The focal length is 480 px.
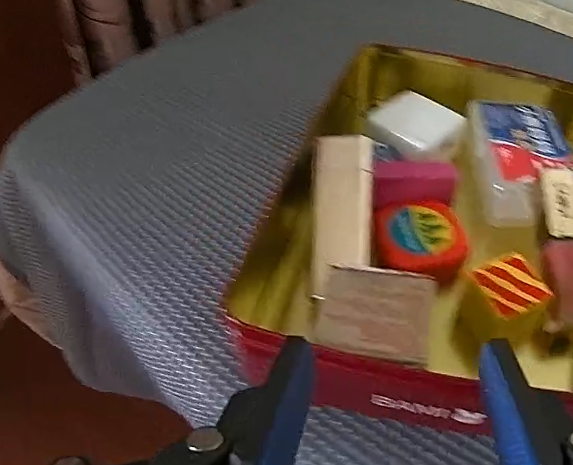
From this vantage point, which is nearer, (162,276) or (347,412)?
(347,412)

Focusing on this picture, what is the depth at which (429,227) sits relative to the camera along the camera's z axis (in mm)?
233

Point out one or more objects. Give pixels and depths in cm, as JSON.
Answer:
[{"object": "striped cube", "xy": [512, 285], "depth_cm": 19.1}, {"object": "round orange tin", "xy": [420, 236], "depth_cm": 23.0}]

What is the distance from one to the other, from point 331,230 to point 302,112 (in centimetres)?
15.5

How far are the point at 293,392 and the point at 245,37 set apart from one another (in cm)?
42.2

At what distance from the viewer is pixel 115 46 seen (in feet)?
2.32

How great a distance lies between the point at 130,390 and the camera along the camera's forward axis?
0.51 meters

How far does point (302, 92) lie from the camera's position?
14.49 inches

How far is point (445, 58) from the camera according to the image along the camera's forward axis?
11.61 inches

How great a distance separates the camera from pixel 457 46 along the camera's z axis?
0.41 meters

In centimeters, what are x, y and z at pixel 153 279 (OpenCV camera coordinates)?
(-7.6, 2.6, 26.0)

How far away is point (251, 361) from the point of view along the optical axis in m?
0.19

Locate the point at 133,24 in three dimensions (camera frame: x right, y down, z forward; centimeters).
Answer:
(-27.5, -34.3, 72.5)

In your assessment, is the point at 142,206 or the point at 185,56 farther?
the point at 185,56

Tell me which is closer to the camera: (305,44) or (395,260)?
(395,260)

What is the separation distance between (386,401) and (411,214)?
0.10 metres

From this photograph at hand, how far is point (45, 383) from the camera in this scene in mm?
858

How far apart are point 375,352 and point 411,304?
25mm
